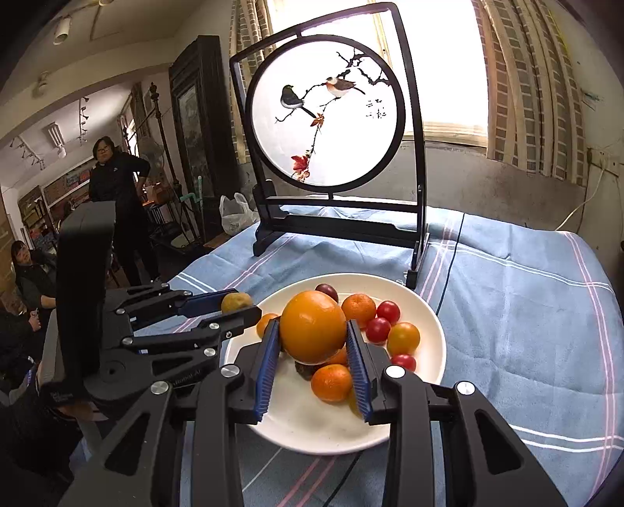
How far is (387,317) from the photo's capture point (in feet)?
0.924

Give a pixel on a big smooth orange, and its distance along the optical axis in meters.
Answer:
[313, 327], 0.115 meters

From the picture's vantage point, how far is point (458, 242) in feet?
1.384

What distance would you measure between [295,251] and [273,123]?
264 millimetres

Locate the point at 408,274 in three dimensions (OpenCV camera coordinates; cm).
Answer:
(14.9, 1.4, 35.8)

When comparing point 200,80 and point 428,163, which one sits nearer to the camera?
point 428,163

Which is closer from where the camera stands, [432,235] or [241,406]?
[241,406]

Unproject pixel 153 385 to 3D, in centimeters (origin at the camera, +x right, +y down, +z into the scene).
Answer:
(-5.6, 4.2, 6.3)

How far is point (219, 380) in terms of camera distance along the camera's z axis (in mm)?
71

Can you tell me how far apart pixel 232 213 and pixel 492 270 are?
1.271 meters

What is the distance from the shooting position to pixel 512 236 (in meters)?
0.396

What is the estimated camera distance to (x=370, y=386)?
0.075m

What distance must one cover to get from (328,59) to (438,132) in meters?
0.741

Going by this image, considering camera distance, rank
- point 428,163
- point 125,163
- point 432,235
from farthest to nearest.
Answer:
point 125,163 → point 428,163 → point 432,235

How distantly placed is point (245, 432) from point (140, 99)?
3.527 metres

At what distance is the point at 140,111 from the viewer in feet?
6.453

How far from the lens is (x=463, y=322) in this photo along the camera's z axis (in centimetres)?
27.4

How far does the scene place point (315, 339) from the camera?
11.4 cm
